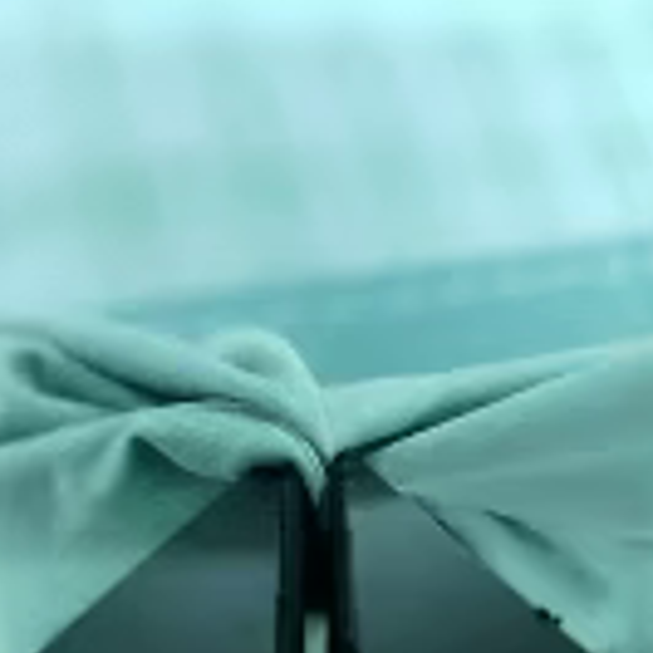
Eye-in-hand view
How far off is point x=7, y=233 from whoever took this picture? Tell me briefly.
Estimated at 53.0 centimetres.
If I'm looking through this camera, how far away is point x=198, y=223? Tell me briefly.
It's about 56.1 centimetres away.
From the viewpoint of this shot, is point x=277, y=184 under 30 centimetres away? Reply YES or NO.
NO
depth of point x=149, y=243
Tell me briefly.
The camera is 55.0 centimetres from point x=149, y=243.
